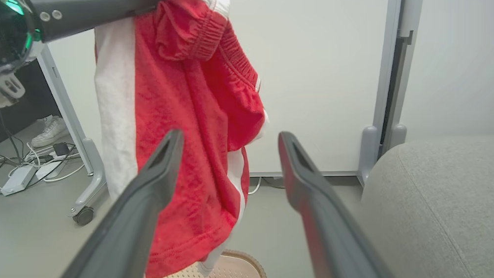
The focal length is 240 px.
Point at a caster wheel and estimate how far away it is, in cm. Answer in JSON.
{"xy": [82, 218], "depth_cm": 80.0}
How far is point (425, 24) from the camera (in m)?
0.557
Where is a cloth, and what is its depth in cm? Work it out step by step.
Position in the image: (176, 77)
Opposite edges: (101, 120), (261, 104)
Size in pixels = sqrt((261 - 101)^2 + (120 - 104)^2) = 161 px
Actual size: about 11.8 cm
Distance = focal length * actual size / size in pixels = 240 * 11.8 / 161 = 17.6 cm
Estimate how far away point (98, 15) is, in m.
0.138
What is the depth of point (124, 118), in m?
0.161
